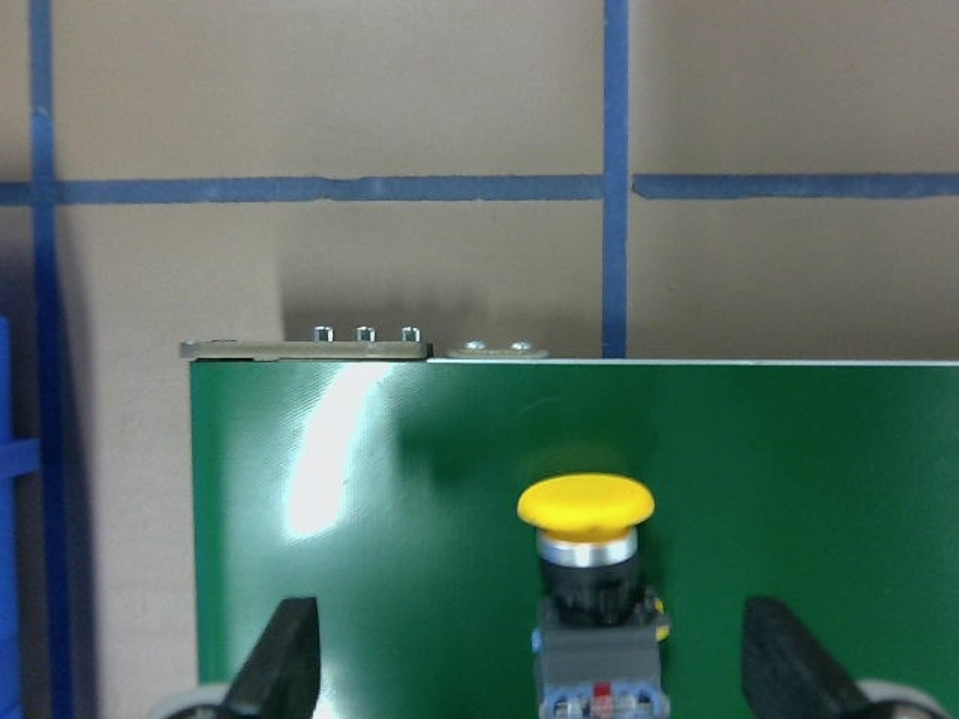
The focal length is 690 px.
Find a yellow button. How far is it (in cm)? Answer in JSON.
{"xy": [577, 508], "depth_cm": 22.4}
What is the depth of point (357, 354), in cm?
23.4
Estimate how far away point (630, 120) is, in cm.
29.4
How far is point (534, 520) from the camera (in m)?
0.229
